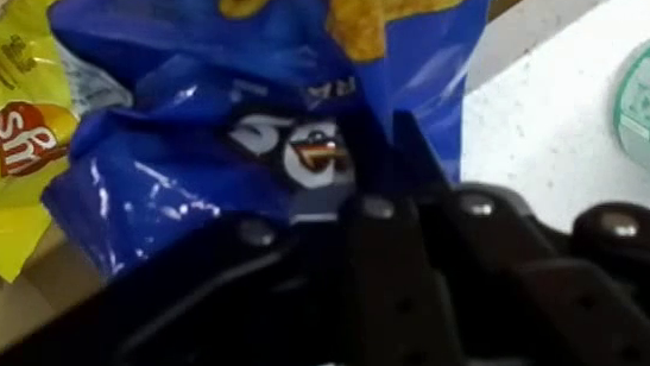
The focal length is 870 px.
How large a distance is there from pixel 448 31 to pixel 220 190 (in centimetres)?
4.8

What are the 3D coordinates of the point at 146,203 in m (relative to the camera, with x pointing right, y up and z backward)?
(-0.031, -0.004, -0.152)

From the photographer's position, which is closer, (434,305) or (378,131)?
(434,305)

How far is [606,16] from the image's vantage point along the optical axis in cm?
31.7

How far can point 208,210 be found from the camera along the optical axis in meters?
0.153

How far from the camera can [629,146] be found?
33.9 cm

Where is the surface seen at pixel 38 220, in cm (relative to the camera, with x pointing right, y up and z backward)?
(-14.3, -1.9, -42.5)

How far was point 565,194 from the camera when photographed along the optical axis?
1.149 feet

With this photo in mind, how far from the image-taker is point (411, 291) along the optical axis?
105 millimetres

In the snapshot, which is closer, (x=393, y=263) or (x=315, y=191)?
(x=393, y=263)

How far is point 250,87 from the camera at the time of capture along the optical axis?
0.147m

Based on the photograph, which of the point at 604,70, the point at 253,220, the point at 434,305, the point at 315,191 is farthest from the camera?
the point at 604,70

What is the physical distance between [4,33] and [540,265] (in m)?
0.335

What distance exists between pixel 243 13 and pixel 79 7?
2.9 centimetres

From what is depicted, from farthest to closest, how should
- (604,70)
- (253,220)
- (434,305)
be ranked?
(604,70) → (253,220) → (434,305)

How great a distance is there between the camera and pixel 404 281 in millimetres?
108

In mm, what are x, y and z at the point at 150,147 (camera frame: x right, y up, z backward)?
(-31, 6, -152)

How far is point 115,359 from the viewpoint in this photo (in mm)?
97

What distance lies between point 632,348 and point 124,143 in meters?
0.090

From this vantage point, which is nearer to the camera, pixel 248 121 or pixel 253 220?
pixel 253 220

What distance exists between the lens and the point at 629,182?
1.168ft

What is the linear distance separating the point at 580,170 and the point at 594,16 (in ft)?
0.204

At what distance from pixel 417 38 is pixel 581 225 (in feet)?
0.133
